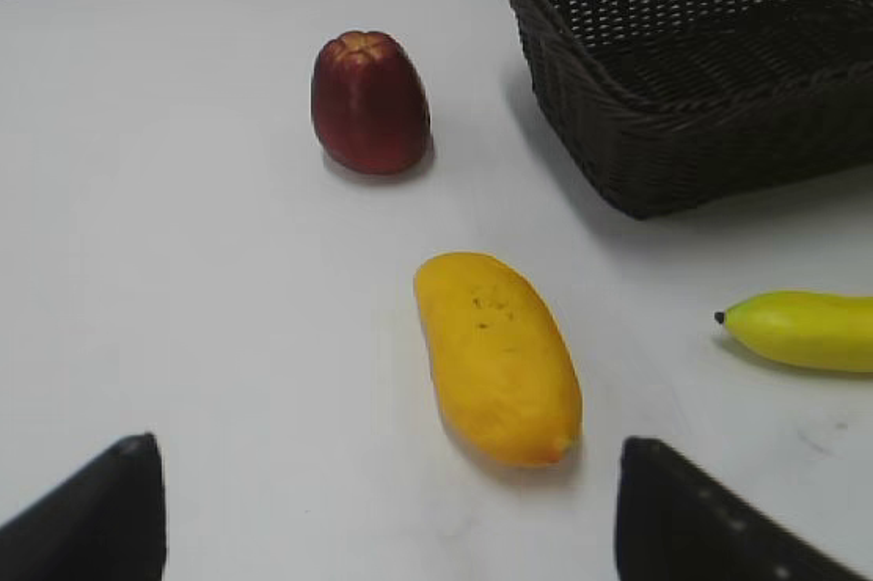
How far should the hand move laterally to line up with the dark red apple at (368, 98) (millimetres)?
Answer: left 6
Forward distance along the approach axis, fingertips to the dark red apple at (368, 98) (millimetres)? Digits only.
Answer: 352
In the gripper's own frame, what's the up/down move from the current aim to the dark red apple at (368, 98) (millimetres)?
Answer: up 13
